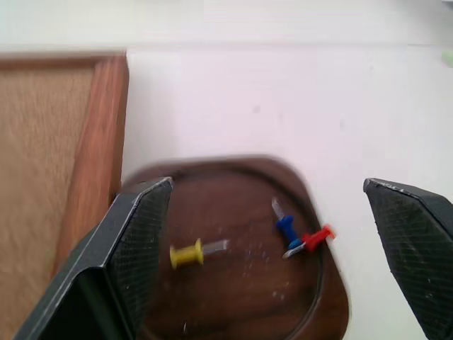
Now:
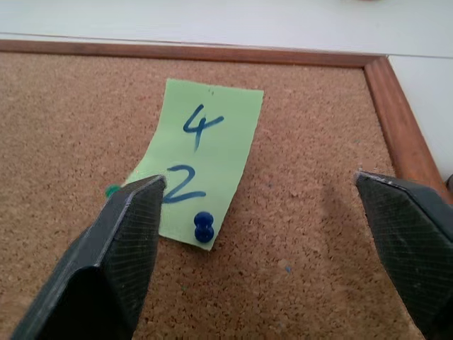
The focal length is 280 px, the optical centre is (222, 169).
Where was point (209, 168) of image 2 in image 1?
out of view
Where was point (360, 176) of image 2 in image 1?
on the gripper
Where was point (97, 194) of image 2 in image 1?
out of view
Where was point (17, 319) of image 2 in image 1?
out of view
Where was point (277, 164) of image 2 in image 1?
out of view
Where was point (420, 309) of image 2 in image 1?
on the gripper
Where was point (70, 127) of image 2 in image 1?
out of view
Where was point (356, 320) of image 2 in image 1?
out of view
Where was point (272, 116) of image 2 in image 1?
out of view
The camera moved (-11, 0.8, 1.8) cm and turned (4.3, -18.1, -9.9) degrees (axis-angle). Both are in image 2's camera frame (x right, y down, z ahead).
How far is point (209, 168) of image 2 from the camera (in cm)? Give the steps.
Match in image 1: out of view, so can't triangulate
Estimated depth ≈ 13.0 cm
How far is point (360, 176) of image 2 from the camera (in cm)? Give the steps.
Match in image 1: it moves with the camera, so can't triangulate
Estimated depth ≈ 10.0 cm
